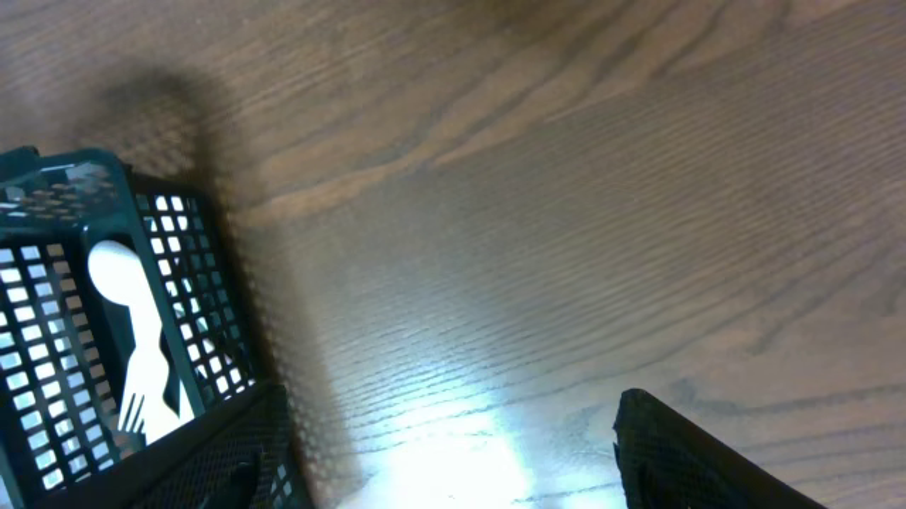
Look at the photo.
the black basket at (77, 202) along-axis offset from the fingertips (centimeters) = 19.3
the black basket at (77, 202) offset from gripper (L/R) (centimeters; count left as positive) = 23.0
